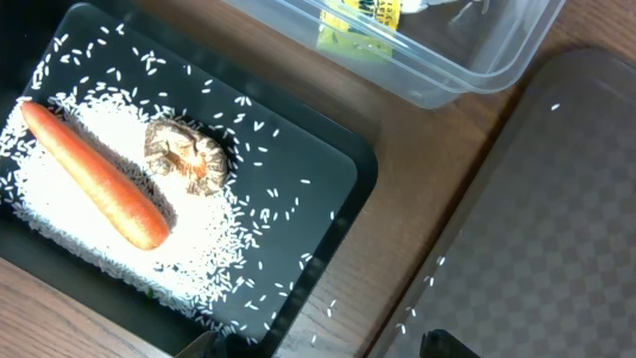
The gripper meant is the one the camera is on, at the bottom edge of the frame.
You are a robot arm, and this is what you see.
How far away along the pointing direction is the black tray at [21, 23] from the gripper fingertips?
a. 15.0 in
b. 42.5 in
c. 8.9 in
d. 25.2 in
c
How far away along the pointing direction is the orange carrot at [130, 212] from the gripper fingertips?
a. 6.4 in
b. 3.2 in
a
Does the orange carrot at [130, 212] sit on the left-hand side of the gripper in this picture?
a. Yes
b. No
a
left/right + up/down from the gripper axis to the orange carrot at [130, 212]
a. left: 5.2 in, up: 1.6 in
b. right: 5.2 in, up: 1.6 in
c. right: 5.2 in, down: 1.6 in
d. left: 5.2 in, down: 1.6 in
d
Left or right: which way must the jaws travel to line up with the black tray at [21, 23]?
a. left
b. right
a
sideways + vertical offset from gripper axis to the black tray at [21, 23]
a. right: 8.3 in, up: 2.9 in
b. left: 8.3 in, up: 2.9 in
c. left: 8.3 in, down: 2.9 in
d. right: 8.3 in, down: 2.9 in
b
